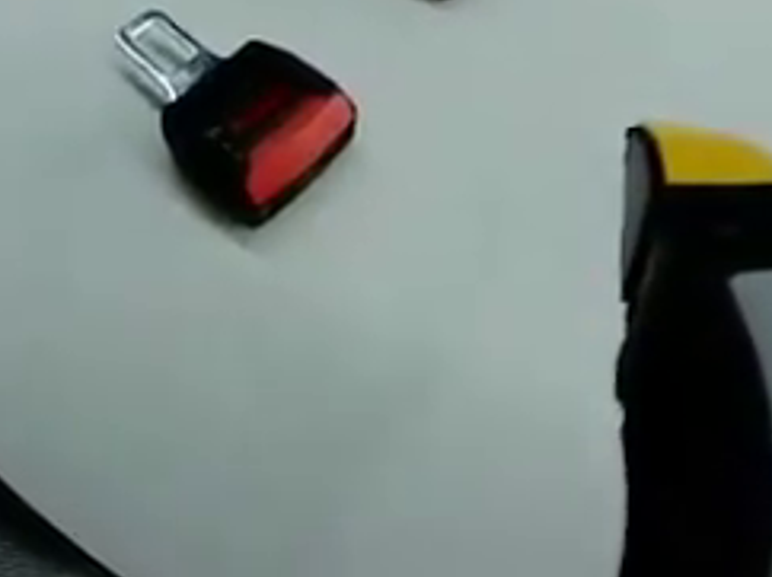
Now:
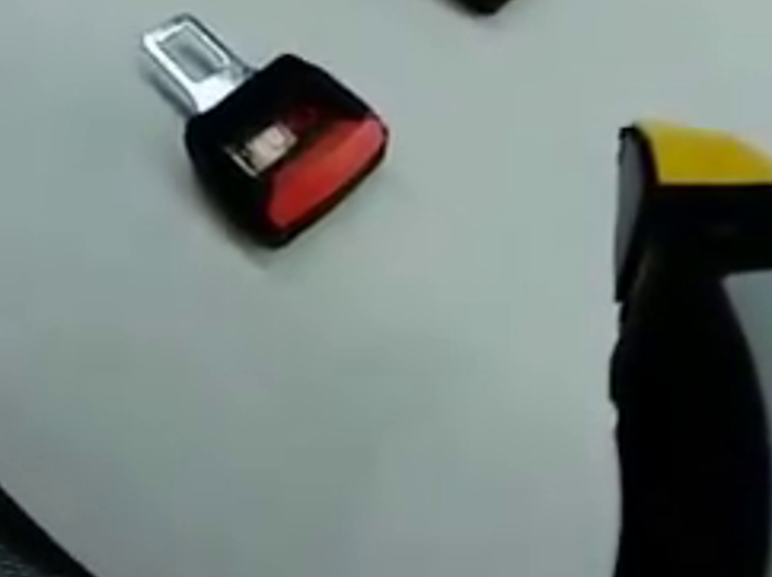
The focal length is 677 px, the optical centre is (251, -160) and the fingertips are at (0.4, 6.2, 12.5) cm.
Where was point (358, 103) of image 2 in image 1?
[326, 82]
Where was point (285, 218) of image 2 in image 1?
[262, 195]
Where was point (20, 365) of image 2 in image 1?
[12, 361]
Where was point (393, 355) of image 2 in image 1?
[378, 325]
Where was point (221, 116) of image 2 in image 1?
[194, 102]
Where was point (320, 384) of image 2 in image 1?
[308, 357]
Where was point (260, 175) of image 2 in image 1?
[238, 154]
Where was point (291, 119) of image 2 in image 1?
[263, 100]
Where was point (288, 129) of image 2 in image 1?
[260, 109]
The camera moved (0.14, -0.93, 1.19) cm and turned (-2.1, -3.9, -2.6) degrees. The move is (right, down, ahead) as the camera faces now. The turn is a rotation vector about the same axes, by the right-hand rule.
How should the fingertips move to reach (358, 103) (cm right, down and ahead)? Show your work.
In image 1: (326, 82)
Lens distortion: too large to triangulate
Depth ≈ 19.3 cm
Right of the camera ≈ 3.2 cm
Down from the camera ≈ 8.0 cm
Offset = (right, down, depth) − fingertips = (3.2, 8.0, 19.3) − (0.4, 6.2, 12.5) = (2.8, 1.8, 6.8) cm
Between the fingers? no
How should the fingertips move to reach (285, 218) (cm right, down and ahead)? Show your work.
In image 1: (262, 195)
Lens distortion: too large to triangulate
Depth ≈ 17.1 cm
Right of the camera ≈ 1.0 cm
Down from the camera ≈ 10.8 cm
Offset = (right, down, depth) − fingertips = (1.0, 10.8, 17.1) − (0.4, 6.2, 12.5) = (0.6, 4.6, 4.6) cm
Between the fingers? no
